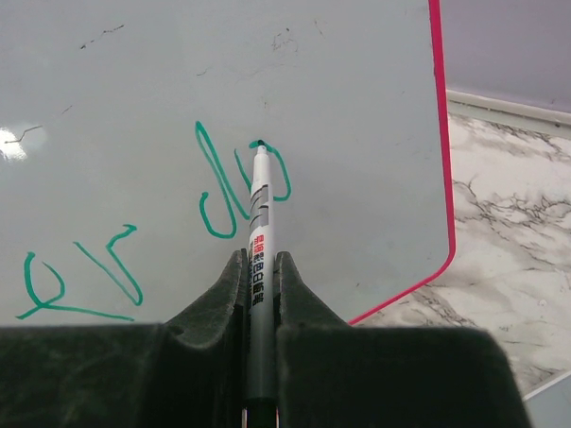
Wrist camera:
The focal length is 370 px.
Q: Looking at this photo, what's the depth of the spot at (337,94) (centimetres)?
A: About 19.4 centimetres.
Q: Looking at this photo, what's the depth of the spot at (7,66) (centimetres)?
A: About 14.3 centimetres.
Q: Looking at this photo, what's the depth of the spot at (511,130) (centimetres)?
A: About 39.7 centimetres.
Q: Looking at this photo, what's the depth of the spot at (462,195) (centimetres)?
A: About 37.2 centimetres.
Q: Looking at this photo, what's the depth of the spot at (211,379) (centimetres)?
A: About 5.8 centimetres.
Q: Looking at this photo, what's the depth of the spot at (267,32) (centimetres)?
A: About 16.6 centimetres.
